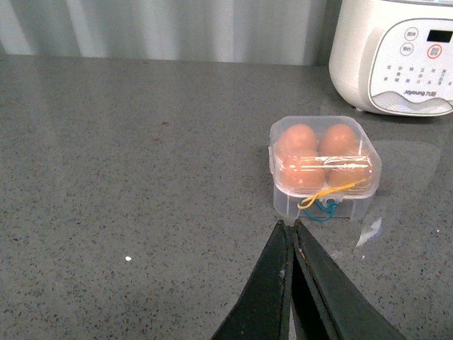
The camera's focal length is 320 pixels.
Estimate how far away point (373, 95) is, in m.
0.455
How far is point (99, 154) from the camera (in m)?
0.382
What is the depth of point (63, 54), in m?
0.683
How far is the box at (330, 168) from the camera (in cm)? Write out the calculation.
Real span: about 10.0 cm
Endpoints: (270, 168), (381, 168)
Apparent span = 381 - 270 = 111 px
Depth = focal length * real span / apparent span = 320 * 10.0 / 111 = 28.8 cm
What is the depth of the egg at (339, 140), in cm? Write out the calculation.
Real span: about 3.8 cm
Endpoints: (320, 140), (358, 140)
Apparent span = 358 - 320 = 38 px
Depth = focal length * real span / apparent span = 320 * 3.8 / 38 = 32.0 cm
